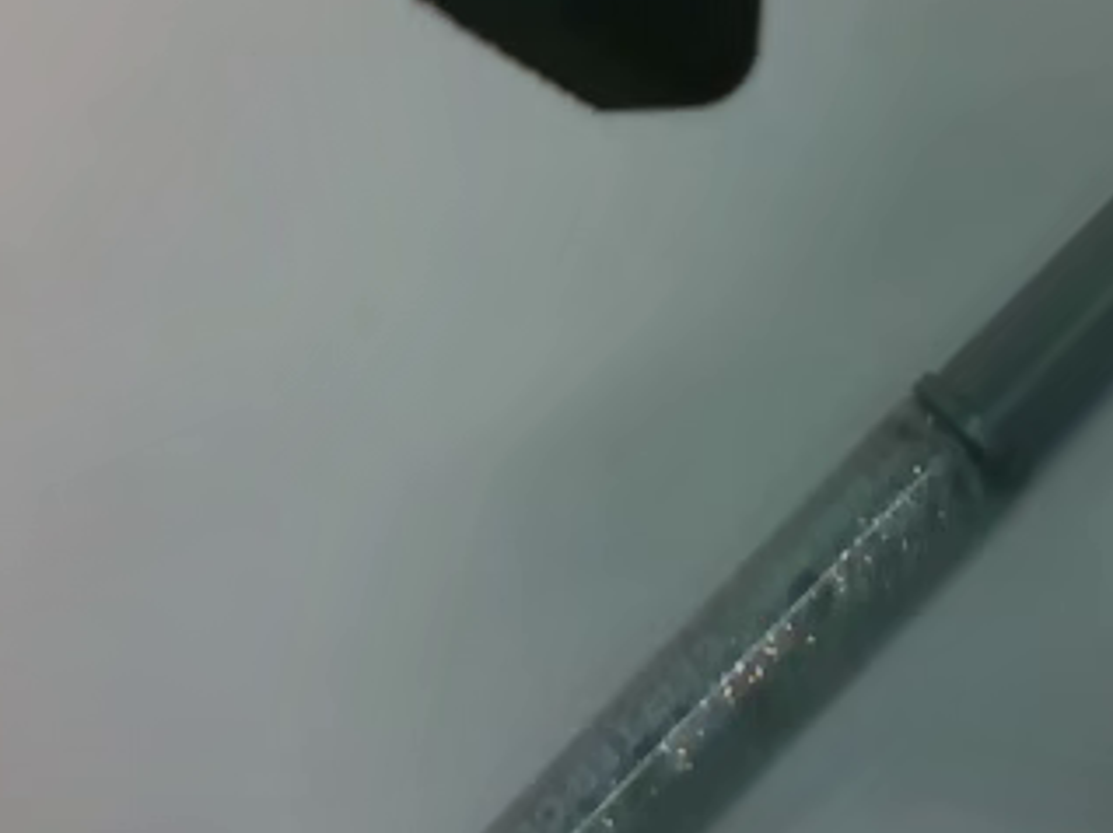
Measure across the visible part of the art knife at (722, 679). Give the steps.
Physical size ≈ 1.4 cm
Opposite edges: (678, 638), (789, 740)
Size in pixels = √((789 − 678)² + (740 − 638)²) = 151 px
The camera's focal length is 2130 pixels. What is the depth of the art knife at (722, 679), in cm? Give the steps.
Depth = focal length × physical size / size in pixels = 2130 × 1.4 / 151 = 19.7 cm
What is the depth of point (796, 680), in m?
0.198
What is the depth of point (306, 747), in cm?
21.7
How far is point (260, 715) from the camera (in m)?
0.219
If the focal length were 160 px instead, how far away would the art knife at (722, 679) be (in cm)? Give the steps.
Depth = focal length × physical size / size in pixels = 160 × 1.4 / 151 = 1.5 cm
